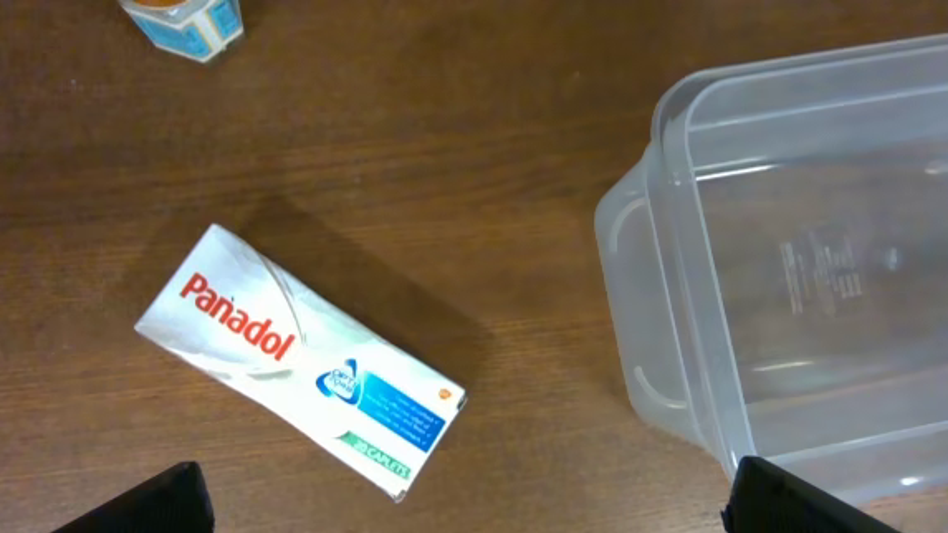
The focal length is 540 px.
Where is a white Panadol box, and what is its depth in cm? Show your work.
Pixel: (300, 364)
Edges: (174, 275), (434, 449)
Apparent size = √((434 − 174)² + (449 − 275)²) = 313 px
True size ≈ 12.0 cm
Depth = focal length × true size / apparent size = 540 × 12.0 / 313 = 20.7 cm
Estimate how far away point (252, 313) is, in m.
0.204
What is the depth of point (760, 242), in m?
0.260
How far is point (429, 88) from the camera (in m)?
0.252
